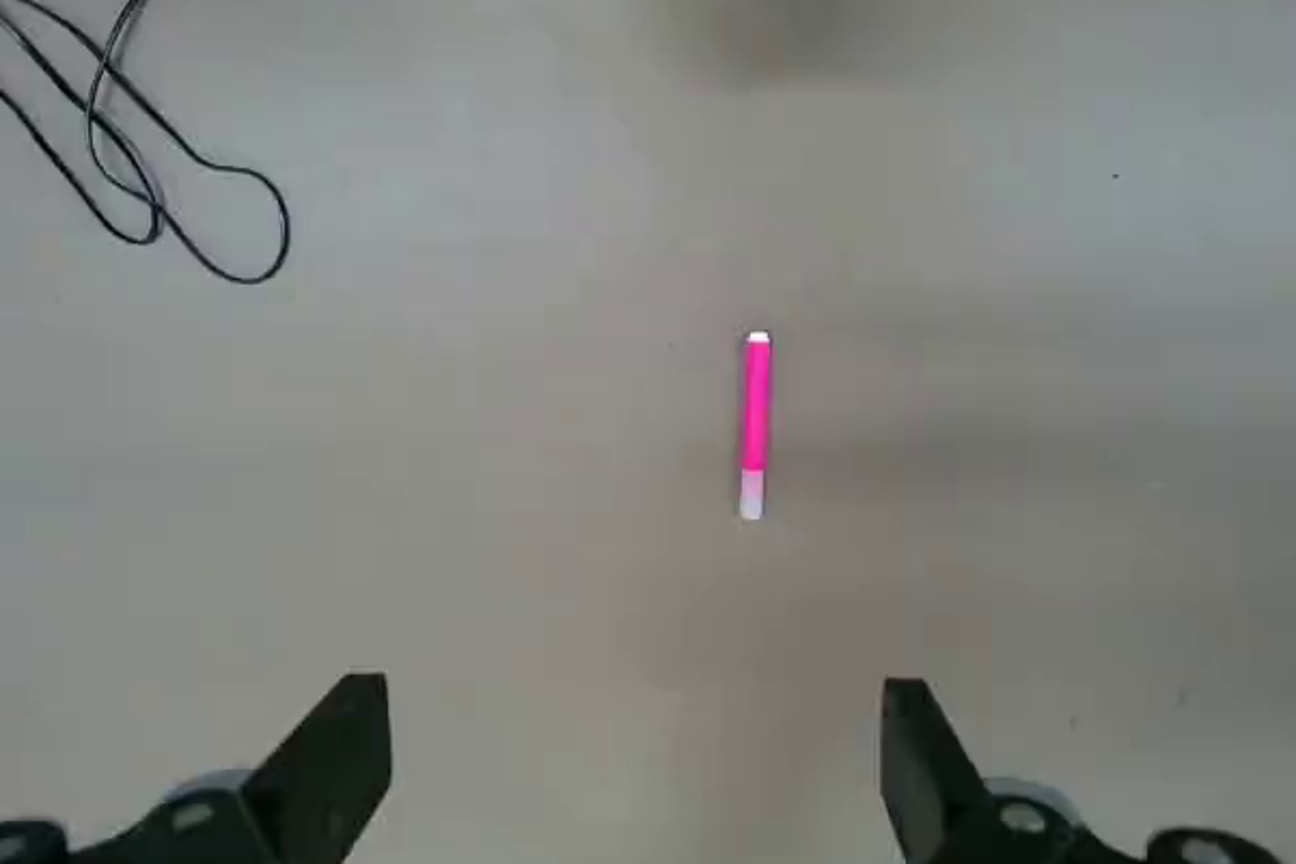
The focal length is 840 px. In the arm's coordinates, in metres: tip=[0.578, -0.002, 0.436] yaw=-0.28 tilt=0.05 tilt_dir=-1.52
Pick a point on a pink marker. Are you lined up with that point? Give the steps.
Pink marker: pixel (760, 343)
Spot straight below the gripper: (673, 381)
Offset right in the picture ≈ 0.060 m
Offset up in the picture ≈ 0.027 m
Picture right, in the arm's axes = (cos(yaw), sin(yaw)) = (cos(-0.28), sin(-0.28)) = (0.961, -0.276)
Picture up, in the arm's axes = (-sin(yaw), cos(yaw)) = (0.276, 0.961)
Move = offset right · picture right + offset up · picture up = 0.060 · (0.961, -0.276) + 0.027 · (0.276, 0.961) = (0.065, 0.009) m
Goal = tip + move = (0.578, -0.002) + (0.065, 0.009) = (0.643, 0.007) m
Length of the move = √(0.065² + 0.009²) = 0.066 m
Lined up (within 0.02 m)? 0.066 ≥ 0.02, so no
